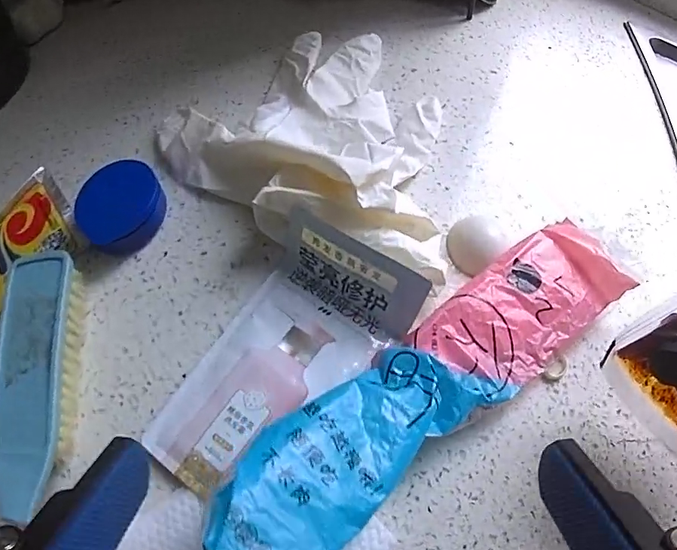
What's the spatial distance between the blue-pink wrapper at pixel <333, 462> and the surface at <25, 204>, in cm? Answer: 21.4 centimetres.
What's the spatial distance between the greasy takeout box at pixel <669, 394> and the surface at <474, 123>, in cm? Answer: 17.4 centimetres.
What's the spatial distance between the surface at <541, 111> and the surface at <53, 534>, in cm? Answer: 29.7 centimetres.
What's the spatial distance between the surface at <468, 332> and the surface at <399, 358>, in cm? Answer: 3.2 centimetres.
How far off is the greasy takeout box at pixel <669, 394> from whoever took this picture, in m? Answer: 0.139 metres.
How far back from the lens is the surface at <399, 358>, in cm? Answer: 15.8 centimetres.
